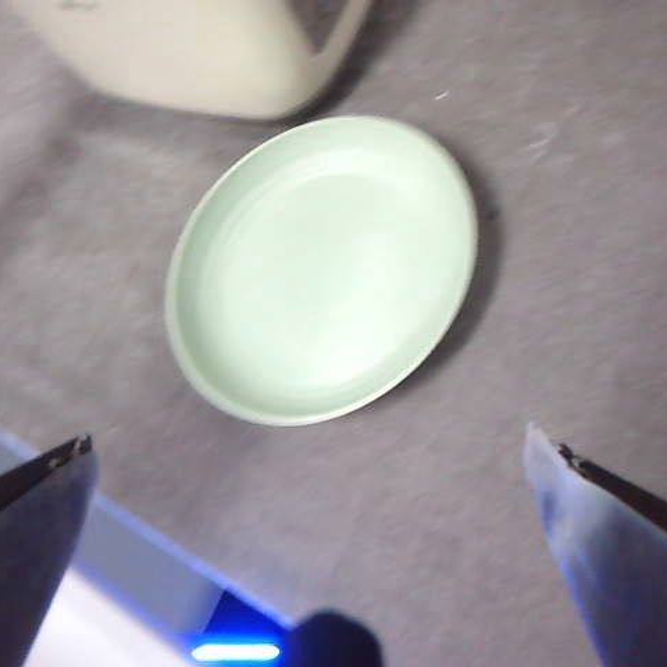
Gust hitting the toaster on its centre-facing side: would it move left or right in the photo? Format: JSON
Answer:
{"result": "left"}
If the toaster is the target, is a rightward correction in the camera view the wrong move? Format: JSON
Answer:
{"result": "yes"}
